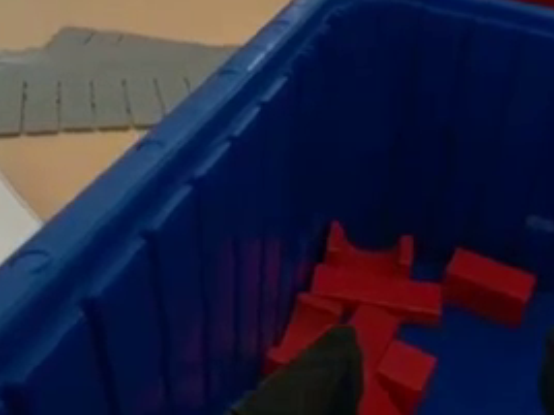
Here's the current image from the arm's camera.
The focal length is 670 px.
Query: Of point (x=9, y=182) and point (x=416, y=209), which sits deeper in the scene? Answer in a sentence.
Result: From the camera's viewpoint, the farther of point (x=9, y=182) and point (x=416, y=209) is point (x=9, y=182).
Query: Pick the farther one: point (x=145, y=3) or point (x=447, y=87). Answer in a sentence.
Result: Of point (x=145, y=3) and point (x=447, y=87), the camera is farther from point (x=145, y=3).
Query: Estimate the distance between the camera and point (x=532, y=106). Answer in a sentence.
Result: The camera is separated from point (x=532, y=106) by 33.2 cm.
